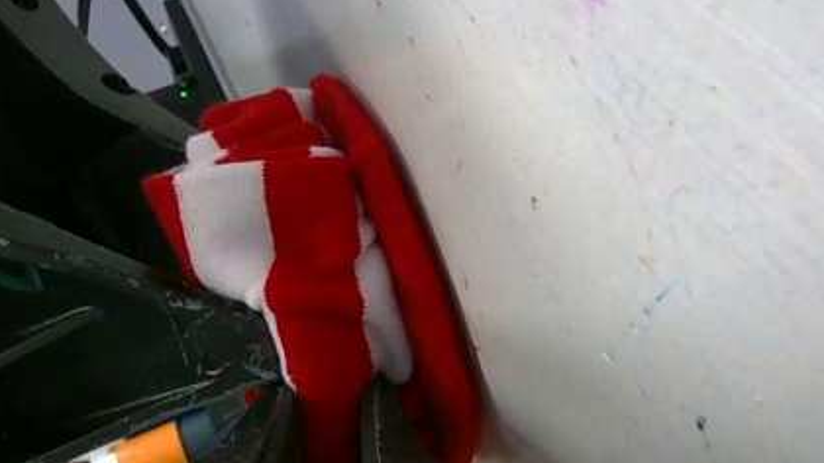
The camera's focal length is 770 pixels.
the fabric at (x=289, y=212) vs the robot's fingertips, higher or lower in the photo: higher
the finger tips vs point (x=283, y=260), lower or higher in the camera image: lower
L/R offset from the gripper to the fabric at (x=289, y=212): 6 millimeters to the left
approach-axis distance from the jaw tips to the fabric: 11 millimeters
